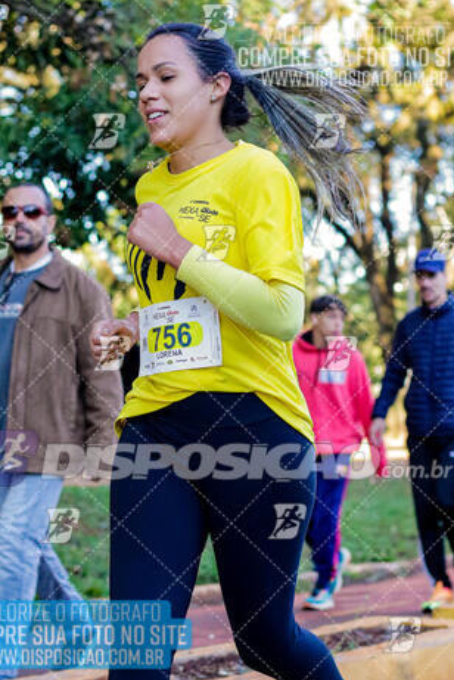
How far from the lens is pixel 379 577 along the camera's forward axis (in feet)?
35.1

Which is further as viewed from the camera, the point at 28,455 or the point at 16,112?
the point at 16,112

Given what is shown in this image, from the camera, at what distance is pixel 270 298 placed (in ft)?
9.56

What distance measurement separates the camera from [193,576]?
3.01 metres

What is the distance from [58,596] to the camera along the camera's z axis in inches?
223

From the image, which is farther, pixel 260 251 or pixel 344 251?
pixel 344 251

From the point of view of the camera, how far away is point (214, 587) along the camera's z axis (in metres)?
9.20

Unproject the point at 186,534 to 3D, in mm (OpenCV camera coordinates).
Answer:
(-100, 479, 3000)

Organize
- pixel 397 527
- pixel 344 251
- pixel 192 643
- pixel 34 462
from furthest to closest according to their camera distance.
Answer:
pixel 344 251, pixel 397 527, pixel 192 643, pixel 34 462

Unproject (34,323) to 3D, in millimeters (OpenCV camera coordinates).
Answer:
(-864, -73, 5499)

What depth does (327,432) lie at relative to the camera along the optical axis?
25.7ft

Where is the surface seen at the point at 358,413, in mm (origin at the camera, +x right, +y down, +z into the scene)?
(850, 475, 7898)

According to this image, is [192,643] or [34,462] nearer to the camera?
[34,462]

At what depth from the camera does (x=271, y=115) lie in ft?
11.4

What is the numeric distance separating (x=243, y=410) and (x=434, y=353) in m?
4.47

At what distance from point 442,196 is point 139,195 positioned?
19400 mm

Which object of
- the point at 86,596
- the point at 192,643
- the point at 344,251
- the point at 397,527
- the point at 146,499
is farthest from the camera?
the point at 344,251

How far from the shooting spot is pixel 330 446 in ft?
25.5

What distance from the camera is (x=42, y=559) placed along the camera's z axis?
18.3 feet

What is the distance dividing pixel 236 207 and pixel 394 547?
10.2 meters

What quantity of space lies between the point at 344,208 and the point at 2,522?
2.47 metres

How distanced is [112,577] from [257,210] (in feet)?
3.18

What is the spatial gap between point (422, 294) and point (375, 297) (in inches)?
558
